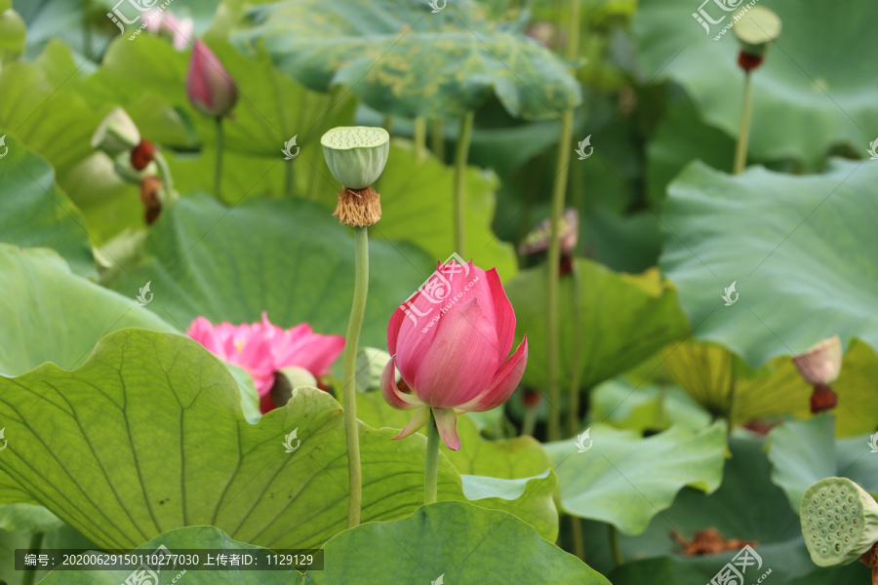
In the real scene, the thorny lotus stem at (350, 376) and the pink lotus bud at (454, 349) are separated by 9 cm, point to point.
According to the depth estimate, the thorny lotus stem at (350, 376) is 97 cm from the camera.
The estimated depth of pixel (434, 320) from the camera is 95 cm.
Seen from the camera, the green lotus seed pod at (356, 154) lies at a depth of 91 cm.
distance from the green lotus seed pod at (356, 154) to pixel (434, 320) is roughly 14 cm
